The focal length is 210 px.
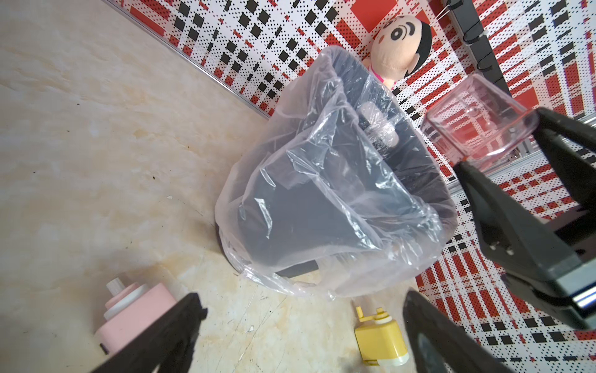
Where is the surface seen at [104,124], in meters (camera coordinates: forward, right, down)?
(0.308, -0.289, -0.082)

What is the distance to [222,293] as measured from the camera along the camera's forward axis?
30.7 cm

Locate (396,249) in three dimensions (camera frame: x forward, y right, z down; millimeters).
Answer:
(162, 74, 47)

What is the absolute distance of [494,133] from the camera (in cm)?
15.6

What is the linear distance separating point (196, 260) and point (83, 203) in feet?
0.484

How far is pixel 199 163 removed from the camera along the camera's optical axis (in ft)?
1.252

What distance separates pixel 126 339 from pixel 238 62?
554mm

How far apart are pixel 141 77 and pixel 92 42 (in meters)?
0.077

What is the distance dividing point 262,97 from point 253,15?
18.7 cm

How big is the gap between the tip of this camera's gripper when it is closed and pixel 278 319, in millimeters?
298

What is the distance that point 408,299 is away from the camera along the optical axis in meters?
0.090

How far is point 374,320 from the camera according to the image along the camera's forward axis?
420 millimetres

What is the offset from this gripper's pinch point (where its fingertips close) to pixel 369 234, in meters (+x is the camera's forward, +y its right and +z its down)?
(0.065, 0.052, -0.014)

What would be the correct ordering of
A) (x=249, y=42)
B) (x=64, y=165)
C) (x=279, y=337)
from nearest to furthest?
(x=64, y=165), (x=279, y=337), (x=249, y=42)

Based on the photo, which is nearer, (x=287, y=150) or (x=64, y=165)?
(x=287, y=150)

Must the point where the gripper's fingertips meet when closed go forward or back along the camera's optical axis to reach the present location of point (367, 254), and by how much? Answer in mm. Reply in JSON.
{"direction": "forward", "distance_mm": 73}

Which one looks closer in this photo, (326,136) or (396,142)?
(326,136)

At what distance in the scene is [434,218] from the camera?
0.155 metres

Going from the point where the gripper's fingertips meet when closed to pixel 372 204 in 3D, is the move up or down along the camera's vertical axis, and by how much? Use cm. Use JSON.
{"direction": "up", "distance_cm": 3.6}

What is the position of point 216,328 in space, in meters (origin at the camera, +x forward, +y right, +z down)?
(0.283, -0.114, 0.182)

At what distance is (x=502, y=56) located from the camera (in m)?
0.498

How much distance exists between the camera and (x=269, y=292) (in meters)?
0.358

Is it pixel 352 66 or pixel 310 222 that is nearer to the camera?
pixel 310 222

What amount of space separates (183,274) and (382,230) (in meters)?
0.268

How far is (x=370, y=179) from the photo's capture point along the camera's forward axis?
0.495 ft

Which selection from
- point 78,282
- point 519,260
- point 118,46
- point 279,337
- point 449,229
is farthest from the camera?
point 118,46

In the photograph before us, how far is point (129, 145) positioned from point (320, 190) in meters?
0.322
